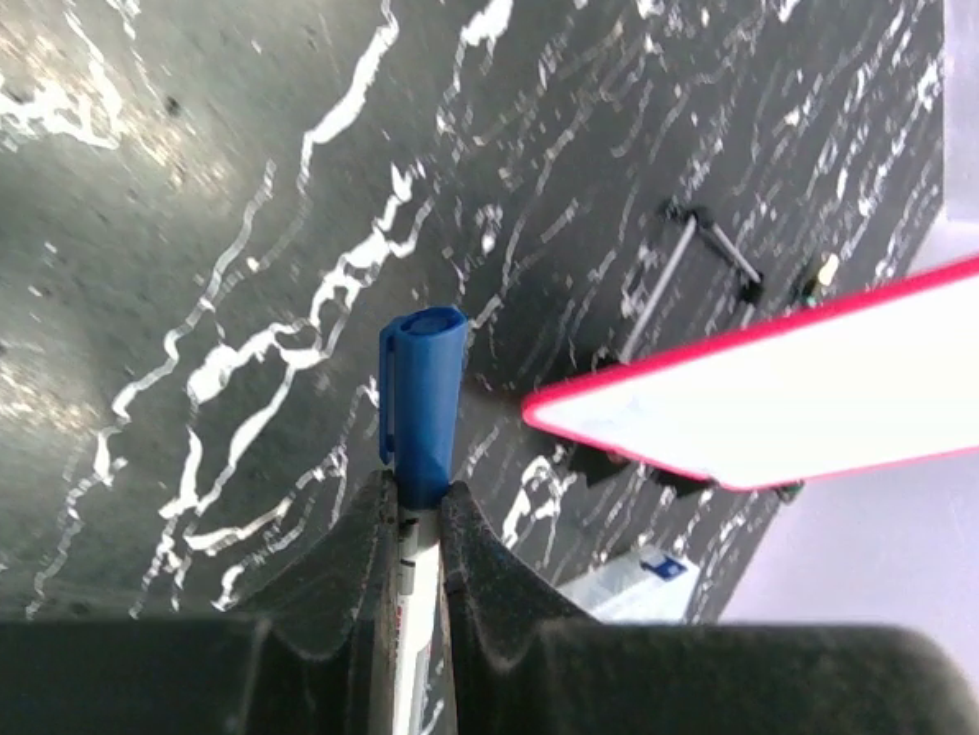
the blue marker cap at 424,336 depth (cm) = 12
